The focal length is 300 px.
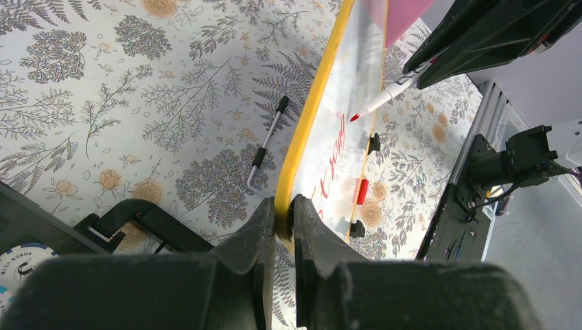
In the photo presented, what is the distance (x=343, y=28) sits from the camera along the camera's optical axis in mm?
172

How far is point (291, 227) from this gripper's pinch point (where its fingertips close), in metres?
0.021

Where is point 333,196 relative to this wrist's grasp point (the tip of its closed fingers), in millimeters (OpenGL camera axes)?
(35, -4, -87)

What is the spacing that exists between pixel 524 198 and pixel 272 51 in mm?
655

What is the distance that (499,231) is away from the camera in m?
0.593

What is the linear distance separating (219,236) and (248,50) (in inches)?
10.40

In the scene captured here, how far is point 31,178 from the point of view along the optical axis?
0.892 ft

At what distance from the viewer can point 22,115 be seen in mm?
282

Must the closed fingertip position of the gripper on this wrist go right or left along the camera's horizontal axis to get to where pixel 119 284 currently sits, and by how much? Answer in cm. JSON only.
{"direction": "left", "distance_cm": 1.7}

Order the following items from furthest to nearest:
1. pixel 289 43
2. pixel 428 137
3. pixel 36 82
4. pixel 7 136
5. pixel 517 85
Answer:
1. pixel 517 85
2. pixel 428 137
3. pixel 289 43
4. pixel 36 82
5. pixel 7 136

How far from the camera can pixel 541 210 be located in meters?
0.694

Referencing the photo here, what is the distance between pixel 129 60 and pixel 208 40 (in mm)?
107

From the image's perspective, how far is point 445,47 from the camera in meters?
0.220

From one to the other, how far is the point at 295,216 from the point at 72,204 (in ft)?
0.890

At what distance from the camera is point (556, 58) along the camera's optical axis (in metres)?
0.661

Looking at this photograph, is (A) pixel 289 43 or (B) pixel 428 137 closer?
(A) pixel 289 43

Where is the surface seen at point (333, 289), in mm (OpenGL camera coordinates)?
(4, -13, -32)

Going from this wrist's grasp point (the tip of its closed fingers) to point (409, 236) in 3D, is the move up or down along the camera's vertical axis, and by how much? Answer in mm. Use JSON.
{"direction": "down", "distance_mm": 91}

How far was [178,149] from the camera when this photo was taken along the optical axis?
1.122 feet

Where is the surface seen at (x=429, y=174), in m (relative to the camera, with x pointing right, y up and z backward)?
(0.251, -0.012, -0.540)

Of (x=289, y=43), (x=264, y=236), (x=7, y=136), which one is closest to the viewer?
(x=264, y=236)

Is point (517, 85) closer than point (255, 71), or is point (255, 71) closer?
point (255, 71)

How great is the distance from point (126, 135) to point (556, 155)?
0.609 metres

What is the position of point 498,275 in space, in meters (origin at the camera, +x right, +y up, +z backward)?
(0.024, -0.012, -0.033)

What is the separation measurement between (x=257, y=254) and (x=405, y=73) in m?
0.202

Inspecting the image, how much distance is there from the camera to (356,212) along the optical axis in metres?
0.437
